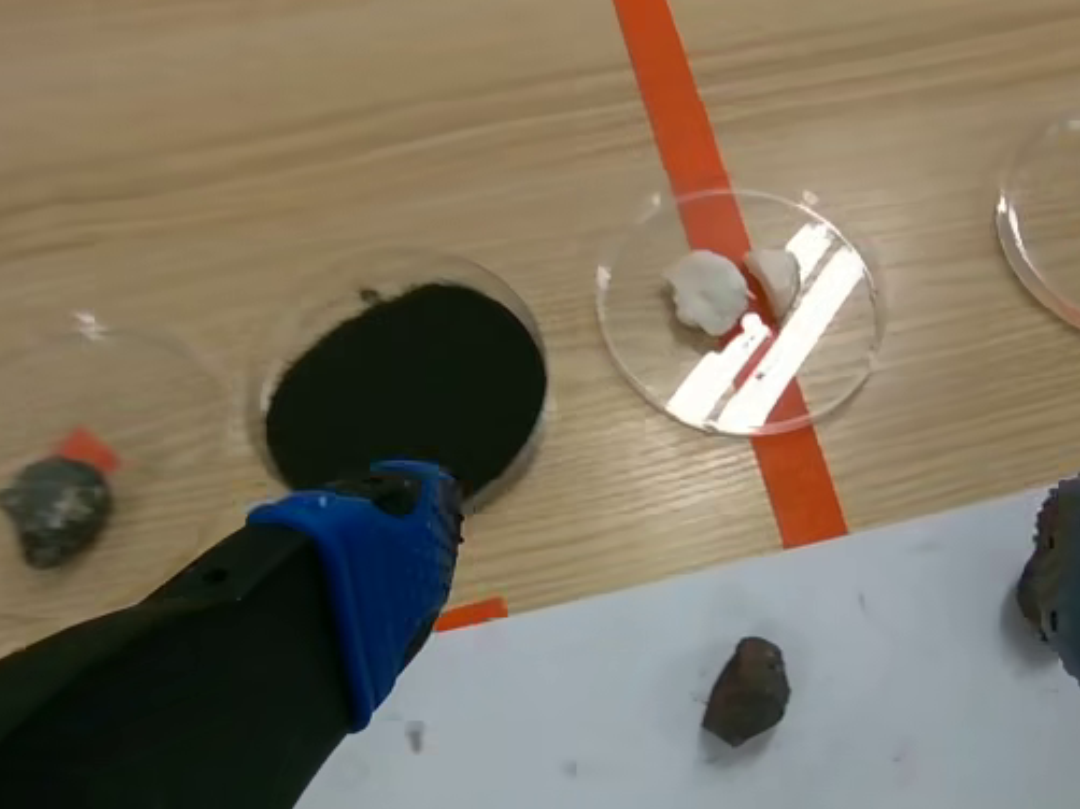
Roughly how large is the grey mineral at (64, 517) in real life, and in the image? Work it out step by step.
Physical span ≈ 2.6 cm
Edges: (34, 462), (83, 551)
Span in pixels = √((83 − 34)² + (551 − 462)²) = 102 px
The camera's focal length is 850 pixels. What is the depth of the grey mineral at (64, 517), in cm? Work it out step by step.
Depth = focal length × physical span ÷ span in pixels = 850 × 2.6 ÷ 102 = 21.7 cm
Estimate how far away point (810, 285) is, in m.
0.259
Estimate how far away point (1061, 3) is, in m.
0.302
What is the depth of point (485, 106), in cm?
27.5
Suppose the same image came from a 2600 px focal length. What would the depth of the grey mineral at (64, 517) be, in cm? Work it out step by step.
Depth = focal length × physical span ÷ span in pixels = 2600 × 2.6 ÷ 102 = 66.3 cm
